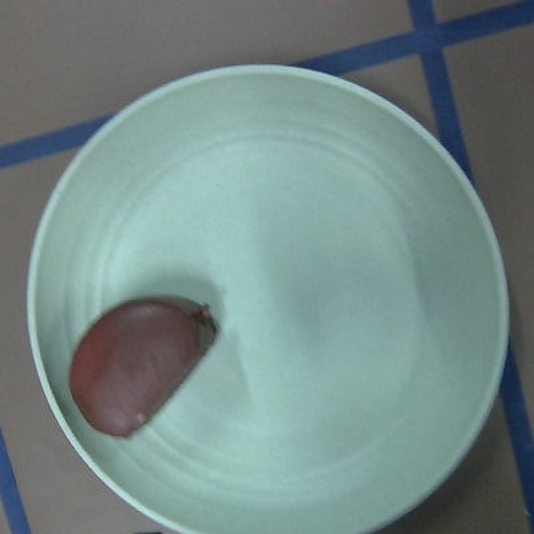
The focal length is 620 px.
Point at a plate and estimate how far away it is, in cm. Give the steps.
Position in the image: (273, 194)
Endpoints: (28, 308), (506, 308)
Span in the image = 506 − 28 = 478 px
True span ≈ 20.0 cm
Distance = focal length × true span ÷ span in the image = 620 × 20.0 ÷ 478 = 25.9 cm
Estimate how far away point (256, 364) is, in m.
0.276
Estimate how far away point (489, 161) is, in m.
0.264
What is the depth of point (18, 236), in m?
0.285
